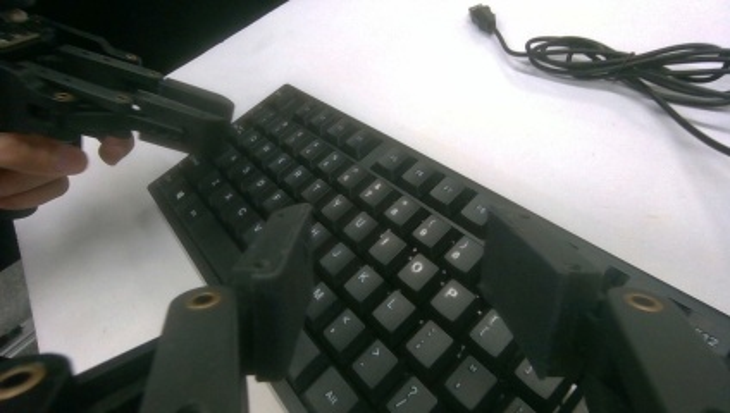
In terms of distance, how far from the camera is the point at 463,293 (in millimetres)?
144

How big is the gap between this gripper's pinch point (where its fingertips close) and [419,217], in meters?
0.065

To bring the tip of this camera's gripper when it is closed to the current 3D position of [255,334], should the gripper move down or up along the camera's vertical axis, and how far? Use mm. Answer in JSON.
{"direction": "down", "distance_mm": 17}

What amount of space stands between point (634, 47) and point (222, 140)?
0.266 meters

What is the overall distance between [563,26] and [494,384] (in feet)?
0.885

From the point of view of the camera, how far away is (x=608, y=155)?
195 millimetres

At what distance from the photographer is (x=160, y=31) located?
1.487ft

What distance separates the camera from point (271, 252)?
75 mm

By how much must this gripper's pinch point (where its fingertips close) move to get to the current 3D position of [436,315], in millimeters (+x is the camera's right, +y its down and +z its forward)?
(19, 36, 32)

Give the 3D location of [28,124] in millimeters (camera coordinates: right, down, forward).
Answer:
(-149, -36, 165)

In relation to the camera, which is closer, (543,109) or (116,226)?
(543,109)

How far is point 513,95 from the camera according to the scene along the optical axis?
0.243 metres

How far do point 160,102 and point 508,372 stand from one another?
19.5cm

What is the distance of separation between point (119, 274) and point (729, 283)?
0.304 m

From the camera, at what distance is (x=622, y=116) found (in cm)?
20.9

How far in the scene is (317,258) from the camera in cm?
17.5

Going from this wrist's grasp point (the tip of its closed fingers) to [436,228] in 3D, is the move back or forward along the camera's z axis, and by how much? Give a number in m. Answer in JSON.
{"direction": "forward", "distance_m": 0.054}

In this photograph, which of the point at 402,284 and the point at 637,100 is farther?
the point at 637,100

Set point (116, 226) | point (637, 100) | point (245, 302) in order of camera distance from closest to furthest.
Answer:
point (245, 302) → point (637, 100) → point (116, 226)

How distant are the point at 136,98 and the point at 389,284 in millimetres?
150

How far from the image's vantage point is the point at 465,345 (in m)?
0.136

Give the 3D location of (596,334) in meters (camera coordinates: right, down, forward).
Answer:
(0.042, 0.023, 0.068)

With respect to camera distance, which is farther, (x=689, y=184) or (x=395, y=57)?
(x=395, y=57)

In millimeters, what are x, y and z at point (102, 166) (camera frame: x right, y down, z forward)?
(-222, -34, 315)

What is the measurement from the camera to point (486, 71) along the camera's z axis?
0.875ft

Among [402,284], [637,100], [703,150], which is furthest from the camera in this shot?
[637,100]

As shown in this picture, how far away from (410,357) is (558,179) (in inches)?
4.82
